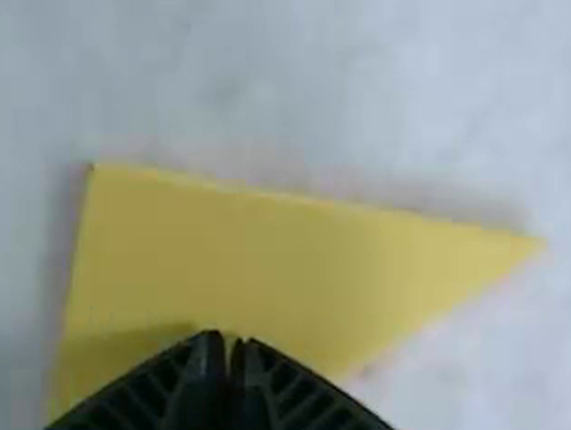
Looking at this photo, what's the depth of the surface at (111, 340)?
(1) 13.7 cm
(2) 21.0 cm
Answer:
(1)
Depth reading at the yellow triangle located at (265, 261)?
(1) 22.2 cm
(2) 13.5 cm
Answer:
(2)
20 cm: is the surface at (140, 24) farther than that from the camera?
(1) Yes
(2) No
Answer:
(2)
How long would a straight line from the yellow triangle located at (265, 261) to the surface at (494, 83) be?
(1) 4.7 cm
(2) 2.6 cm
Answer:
(1)
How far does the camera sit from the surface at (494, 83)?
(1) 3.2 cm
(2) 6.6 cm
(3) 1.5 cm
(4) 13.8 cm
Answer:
(4)
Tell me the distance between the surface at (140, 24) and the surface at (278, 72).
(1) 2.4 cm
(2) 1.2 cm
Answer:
(1)
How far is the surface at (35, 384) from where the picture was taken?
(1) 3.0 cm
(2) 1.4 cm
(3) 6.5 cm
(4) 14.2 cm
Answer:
(4)
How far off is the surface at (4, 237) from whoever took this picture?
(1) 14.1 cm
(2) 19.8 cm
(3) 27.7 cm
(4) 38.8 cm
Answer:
(1)
